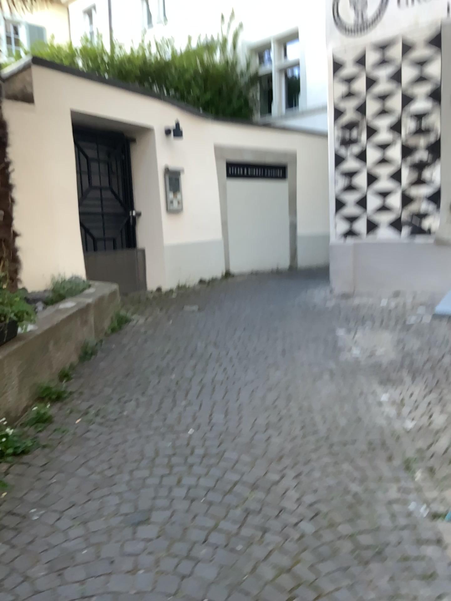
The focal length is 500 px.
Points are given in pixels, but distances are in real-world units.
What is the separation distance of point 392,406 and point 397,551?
131 cm

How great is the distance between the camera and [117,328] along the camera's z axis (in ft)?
16.1

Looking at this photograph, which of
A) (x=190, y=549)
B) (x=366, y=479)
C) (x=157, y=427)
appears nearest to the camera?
(x=190, y=549)

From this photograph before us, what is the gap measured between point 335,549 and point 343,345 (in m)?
2.60

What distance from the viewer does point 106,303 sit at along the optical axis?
4.70 metres

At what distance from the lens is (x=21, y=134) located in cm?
442

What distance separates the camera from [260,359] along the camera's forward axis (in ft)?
13.1

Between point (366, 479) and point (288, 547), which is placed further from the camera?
point (366, 479)

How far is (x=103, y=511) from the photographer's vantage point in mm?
2053

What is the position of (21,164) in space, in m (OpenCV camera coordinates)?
(-1.80, -1.15, 4.46)

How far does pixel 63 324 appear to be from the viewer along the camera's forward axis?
3.58 metres

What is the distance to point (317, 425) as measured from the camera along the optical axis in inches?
112

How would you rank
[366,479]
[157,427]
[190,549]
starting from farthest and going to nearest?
[157,427], [366,479], [190,549]

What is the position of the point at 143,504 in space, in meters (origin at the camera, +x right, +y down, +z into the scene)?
(-0.34, 0.88, 2.10)

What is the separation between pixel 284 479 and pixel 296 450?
10.9 inches

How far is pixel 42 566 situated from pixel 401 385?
2458 mm

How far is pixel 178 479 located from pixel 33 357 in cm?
131

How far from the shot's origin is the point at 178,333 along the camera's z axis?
4.74 m

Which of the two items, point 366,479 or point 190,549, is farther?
point 366,479

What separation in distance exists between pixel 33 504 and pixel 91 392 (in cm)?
126

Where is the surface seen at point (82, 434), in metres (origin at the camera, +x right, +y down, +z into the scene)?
(-0.77, 0.76, 2.74)

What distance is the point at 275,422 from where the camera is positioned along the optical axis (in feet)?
9.45
